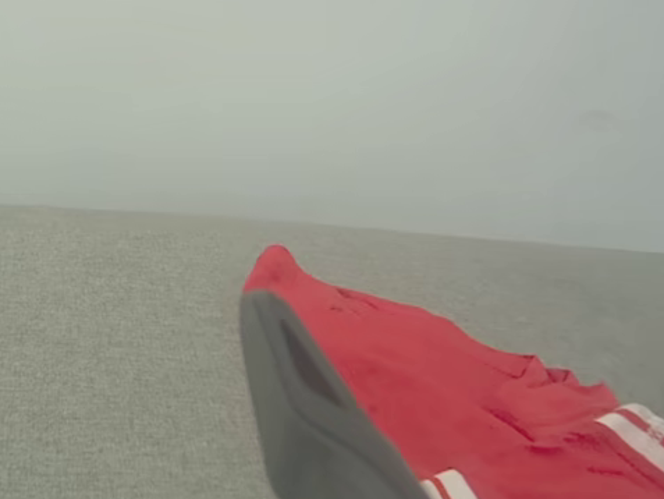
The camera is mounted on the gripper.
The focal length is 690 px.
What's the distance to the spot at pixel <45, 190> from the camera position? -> 23.9 inches
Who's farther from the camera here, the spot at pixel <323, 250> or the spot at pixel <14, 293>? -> the spot at pixel <323, 250>
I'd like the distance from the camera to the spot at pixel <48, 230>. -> 16.4 inches
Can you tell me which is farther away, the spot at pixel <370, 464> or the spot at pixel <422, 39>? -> the spot at pixel <422, 39>
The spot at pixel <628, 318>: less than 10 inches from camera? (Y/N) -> N
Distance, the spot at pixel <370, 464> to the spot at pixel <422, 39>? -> 24.9 inches
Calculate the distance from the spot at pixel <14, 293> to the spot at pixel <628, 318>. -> 15.2 inches
